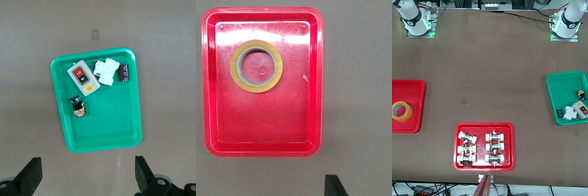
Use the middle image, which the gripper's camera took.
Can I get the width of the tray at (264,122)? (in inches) 10
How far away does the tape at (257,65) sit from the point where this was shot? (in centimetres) 56
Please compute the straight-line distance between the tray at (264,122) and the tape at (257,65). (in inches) 5
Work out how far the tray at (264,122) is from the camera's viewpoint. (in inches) 23
